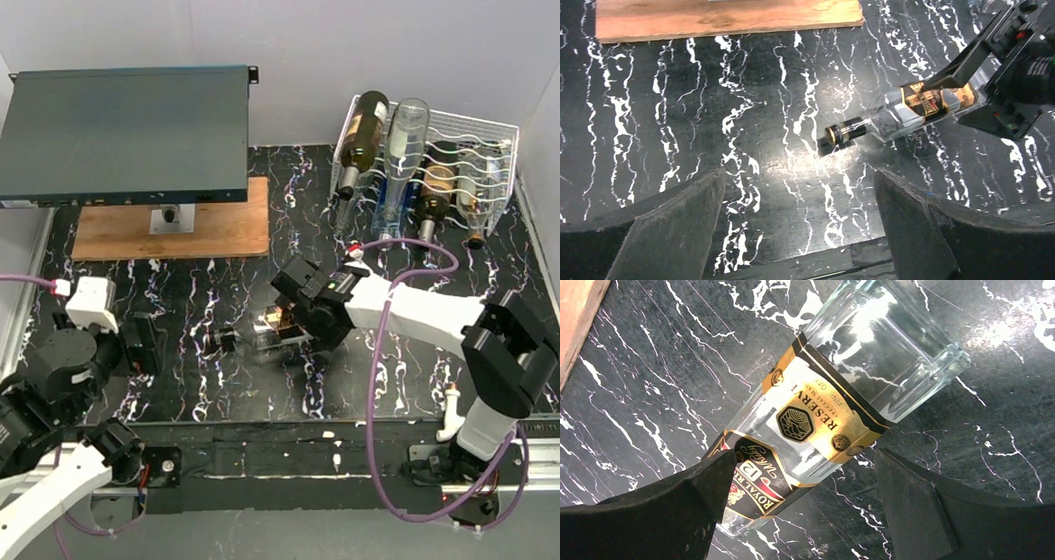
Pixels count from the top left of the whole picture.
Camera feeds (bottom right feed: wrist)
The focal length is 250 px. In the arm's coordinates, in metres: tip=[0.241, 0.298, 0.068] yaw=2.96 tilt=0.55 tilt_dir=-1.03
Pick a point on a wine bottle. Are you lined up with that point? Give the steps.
Wine bottle: pixel (887, 350)
Spot straight below the gripper: (804, 455)
Gap right in the picture ≈ 0.038 m
Gap up in the picture ≈ 0.064 m
Picture right, in the arm's axes = (cos(yaw), sin(yaw)) = (cos(2.96), sin(2.96)) = (-0.984, 0.181)
Picture up, in the arm's axes = (-sin(yaw), cos(yaw)) = (-0.181, -0.984)
Move = gap right · picture right + gap up · picture up = 0.038 · (-0.984, 0.181) + 0.064 · (-0.181, -0.984) = (-0.049, -0.056) m
Target = tip + move = (0.241, 0.298) + (-0.049, -0.056) = (0.192, 0.242) m
Length of the move = √((-0.049)² + (-0.056)²) = 0.074 m
Lined up (within 0.02 m)? 0.074 ≥ 0.02, so no
